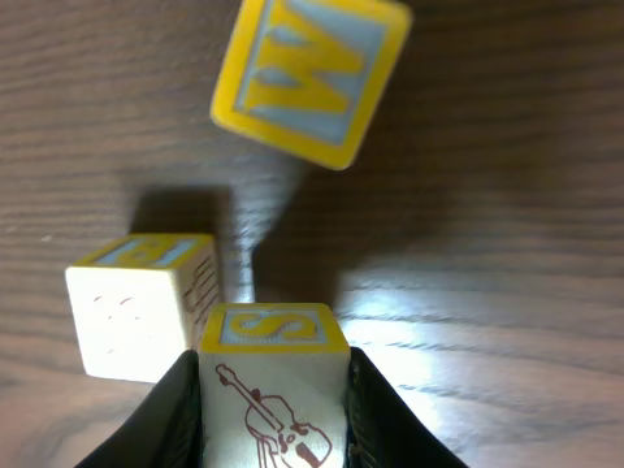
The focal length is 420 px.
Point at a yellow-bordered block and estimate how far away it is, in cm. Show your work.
Position in the image: (315, 47)
Opposite edges: (230, 40), (382, 91)
Apparent size = sqrt((382 - 230)^2 + (91 - 40)^2) = 160 px
True size ≈ 3.0 cm
Depth = focal length * true size / apparent size = 420 * 3.0 / 160 = 7.9 cm
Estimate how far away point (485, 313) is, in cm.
11.3
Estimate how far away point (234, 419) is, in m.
0.081
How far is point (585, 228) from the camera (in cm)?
10.2
